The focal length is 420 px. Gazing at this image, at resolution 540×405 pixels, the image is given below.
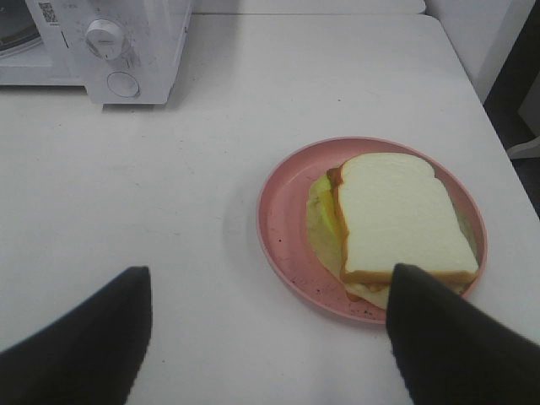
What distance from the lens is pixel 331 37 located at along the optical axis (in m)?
0.645

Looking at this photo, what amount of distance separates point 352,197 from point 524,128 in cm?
138.6

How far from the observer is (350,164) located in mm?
402

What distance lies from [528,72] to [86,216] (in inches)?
70.76

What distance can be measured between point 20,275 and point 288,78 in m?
0.391

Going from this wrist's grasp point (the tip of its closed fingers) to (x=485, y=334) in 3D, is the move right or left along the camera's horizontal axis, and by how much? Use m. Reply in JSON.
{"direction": "right", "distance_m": 0.041}

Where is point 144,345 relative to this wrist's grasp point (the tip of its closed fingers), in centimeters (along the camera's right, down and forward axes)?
(-3.4, 1.2, -0.7)

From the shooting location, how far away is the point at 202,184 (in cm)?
45.8

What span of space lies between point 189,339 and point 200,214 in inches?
5.01

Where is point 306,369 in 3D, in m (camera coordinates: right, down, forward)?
(0.029, 0.146, 0.335)

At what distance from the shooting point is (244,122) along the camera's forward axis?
1.715 ft

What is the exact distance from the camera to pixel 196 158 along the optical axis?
48.3cm

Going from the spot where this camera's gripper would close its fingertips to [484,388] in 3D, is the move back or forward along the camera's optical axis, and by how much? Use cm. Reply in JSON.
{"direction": "back", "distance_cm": 4.7}

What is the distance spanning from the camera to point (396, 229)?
350mm

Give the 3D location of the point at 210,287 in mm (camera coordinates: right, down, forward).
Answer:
(-53, 92, 380)

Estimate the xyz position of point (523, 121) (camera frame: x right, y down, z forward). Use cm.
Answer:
(89.4, -22.8, 150.0)

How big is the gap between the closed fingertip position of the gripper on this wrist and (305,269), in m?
0.269

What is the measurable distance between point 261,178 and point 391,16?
0.401 meters

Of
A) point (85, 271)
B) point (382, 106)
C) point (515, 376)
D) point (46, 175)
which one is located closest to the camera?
point (515, 376)

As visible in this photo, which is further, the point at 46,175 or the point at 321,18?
the point at 321,18

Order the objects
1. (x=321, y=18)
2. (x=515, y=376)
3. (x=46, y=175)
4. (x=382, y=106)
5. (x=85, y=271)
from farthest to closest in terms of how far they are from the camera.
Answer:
(x=321, y=18)
(x=382, y=106)
(x=46, y=175)
(x=85, y=271)
(x=515, y=376)

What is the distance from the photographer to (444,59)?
610 mm

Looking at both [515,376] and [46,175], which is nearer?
[515,376]

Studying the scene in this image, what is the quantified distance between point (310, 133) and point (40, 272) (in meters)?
0.320

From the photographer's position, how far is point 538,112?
55.97 inches

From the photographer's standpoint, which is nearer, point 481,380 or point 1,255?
point 481,380

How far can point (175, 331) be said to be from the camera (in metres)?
0.354
